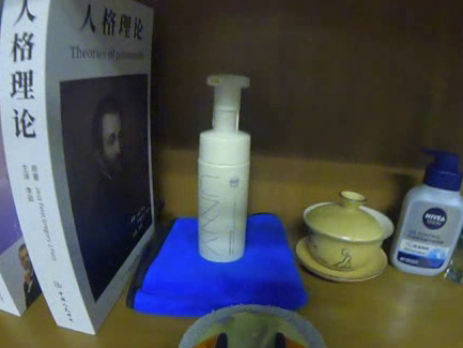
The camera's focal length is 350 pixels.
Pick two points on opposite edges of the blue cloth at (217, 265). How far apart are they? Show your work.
Actual size ≈ 12.1 cm
Endpoints: (148, 269), (295, 262)
Size in pixels = √((295 − 148)² + (269 − 262)²) = 147 px
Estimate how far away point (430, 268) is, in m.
0.307
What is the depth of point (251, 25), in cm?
31.1
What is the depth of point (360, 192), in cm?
38.1
